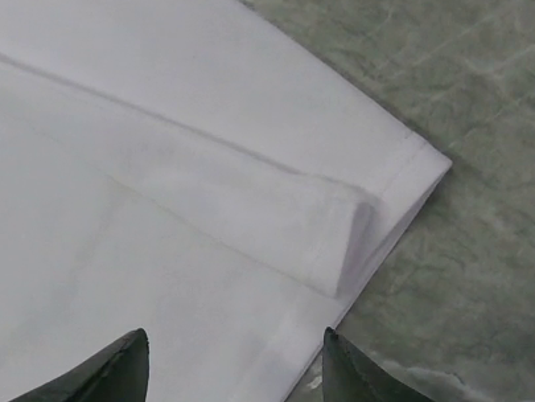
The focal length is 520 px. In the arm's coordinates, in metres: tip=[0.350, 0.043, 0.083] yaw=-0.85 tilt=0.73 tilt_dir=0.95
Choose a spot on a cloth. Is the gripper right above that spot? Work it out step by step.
Cloth: at (71, 155)
Where the gripper would land: (273, 294)
Gap right in the image ≈ -0.088 m
Gap up in the image ≈ 0.059 m
Image right, in the arm's axes = (cos(yaw), sin(yaw)) = (cos(-0.85), sin(-0.85)) = (0.660, -0.751)
Image up, in the arm's axes = (-sin(yaw), cos(yaw)) = (0.751, 0.660)
Move = gap right × image right + gap up × image up = -0.088 × (0.660, -0.751) + 0.059 × (0.751, 0.660) = (-0.014, 0.105) m
New position = tip + move = (0.350, 0.043) + (-0.014, 0.105) = (0.336, 0.148) m
Distance to move = √((-0.014)² + 0.105²) = 0.106 m
Lined up (within 0.02 m)? 0.106 ≥ 0.02, so no
